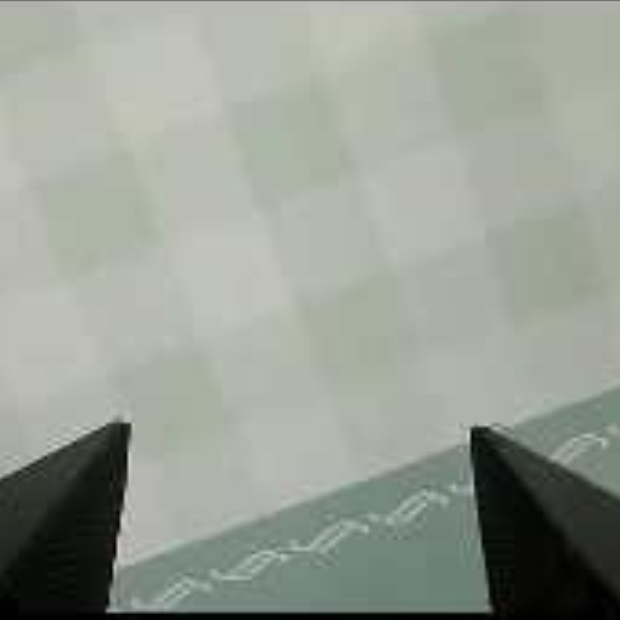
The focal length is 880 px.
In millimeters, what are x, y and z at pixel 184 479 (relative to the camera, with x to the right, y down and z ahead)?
(-50, 68, 351)

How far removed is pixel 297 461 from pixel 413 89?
0.498 ft

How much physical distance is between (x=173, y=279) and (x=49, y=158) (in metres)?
0.063

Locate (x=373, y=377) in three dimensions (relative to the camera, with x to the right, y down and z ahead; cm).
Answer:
(2.5, 2.7, 34.8)

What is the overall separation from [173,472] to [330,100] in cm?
15.8

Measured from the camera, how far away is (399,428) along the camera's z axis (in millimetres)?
352

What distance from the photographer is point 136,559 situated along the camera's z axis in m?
0.356

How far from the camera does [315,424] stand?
0.350m

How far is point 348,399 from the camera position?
1.143 feet

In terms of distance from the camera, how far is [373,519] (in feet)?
1.178

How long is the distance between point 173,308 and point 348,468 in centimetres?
9.6

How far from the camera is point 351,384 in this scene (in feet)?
1.140

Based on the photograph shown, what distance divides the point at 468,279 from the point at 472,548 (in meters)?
0.114

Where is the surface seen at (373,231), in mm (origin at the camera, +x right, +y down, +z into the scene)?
(24, -30, 337)

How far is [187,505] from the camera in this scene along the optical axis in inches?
13.90

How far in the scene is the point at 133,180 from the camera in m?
0.329

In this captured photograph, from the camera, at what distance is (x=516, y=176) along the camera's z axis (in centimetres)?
33.6

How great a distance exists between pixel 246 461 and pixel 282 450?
0.015 meters
